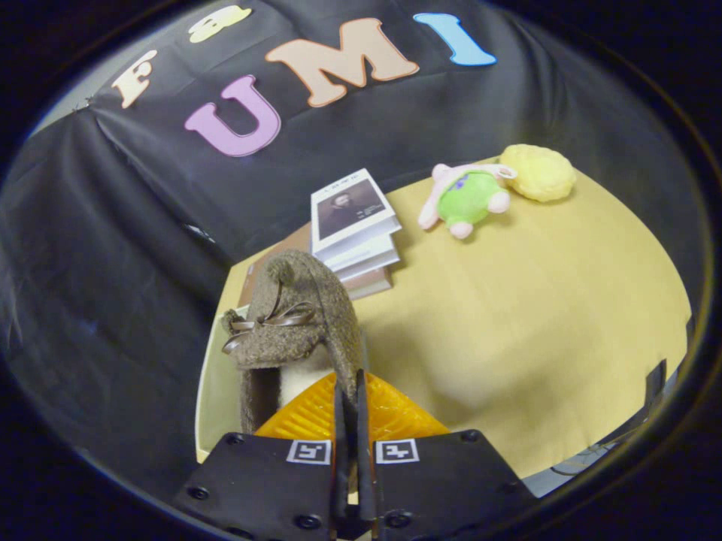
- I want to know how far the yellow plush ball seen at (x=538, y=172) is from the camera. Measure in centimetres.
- Estimated at 36.6 cm.
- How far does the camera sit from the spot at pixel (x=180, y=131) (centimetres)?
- I'd say 55.5 cm.
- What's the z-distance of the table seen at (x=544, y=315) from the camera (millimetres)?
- I'd say 298 mm.
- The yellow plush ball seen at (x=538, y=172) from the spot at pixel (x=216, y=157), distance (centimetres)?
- Around 95.1 cm, point to point.
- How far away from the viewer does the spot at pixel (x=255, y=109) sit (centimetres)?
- It's 55.8 cm away.
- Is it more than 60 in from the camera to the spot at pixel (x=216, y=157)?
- no
